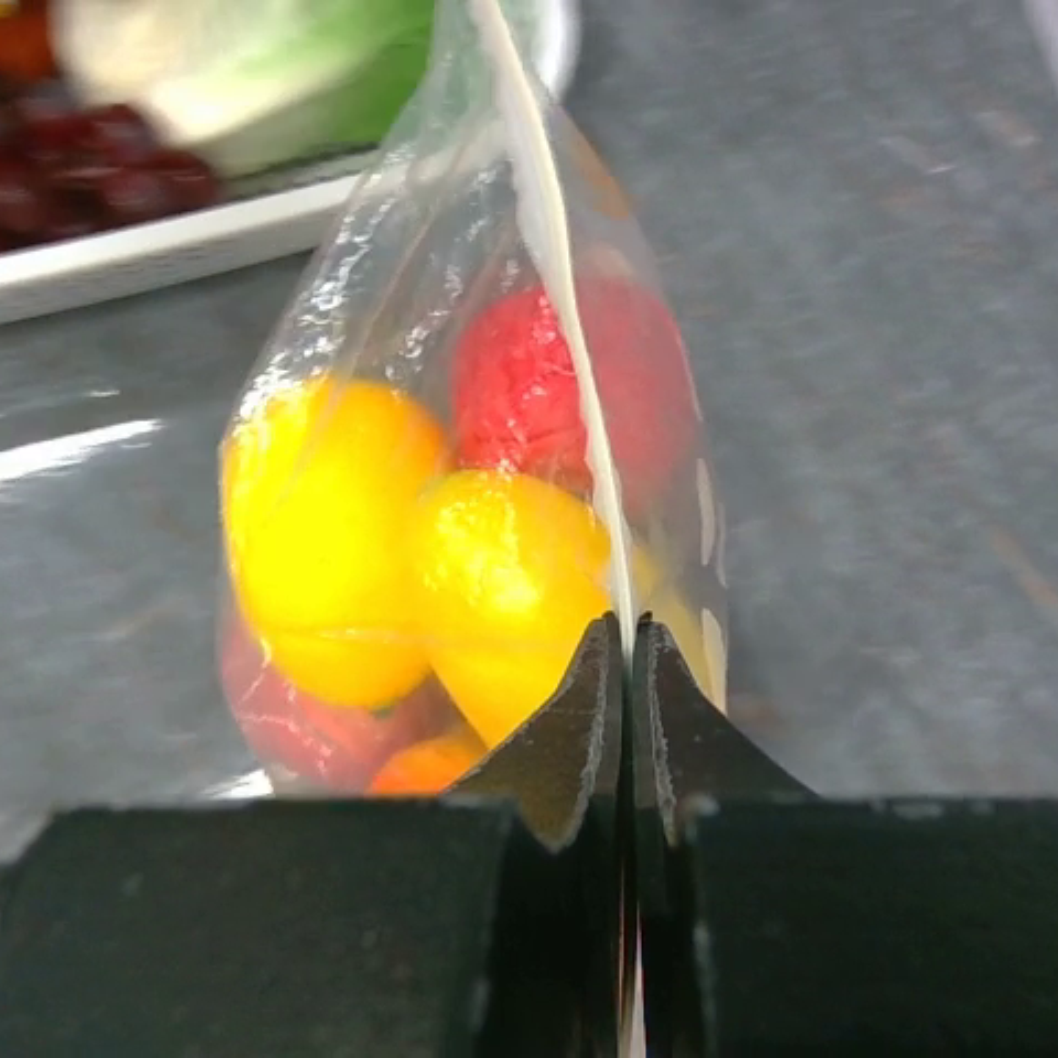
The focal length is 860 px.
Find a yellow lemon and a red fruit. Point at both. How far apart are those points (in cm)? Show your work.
Yellow lemon: pixel (325, 472), depth ≈ 19.6 cm
Red fruit: pixel (510, 375), depth ≈ 19.1 cm
Difference in the image plane ≈ 4.8 cm
Depth difference = 19.6 - 19.1 = 0.5 cm
Total distance = √(difference in the image plane² + depth difference²) = √(4.8² + 0.5²) = 4.8 cm
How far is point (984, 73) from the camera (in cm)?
48.7
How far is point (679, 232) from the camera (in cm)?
42.7
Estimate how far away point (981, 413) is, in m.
0.461
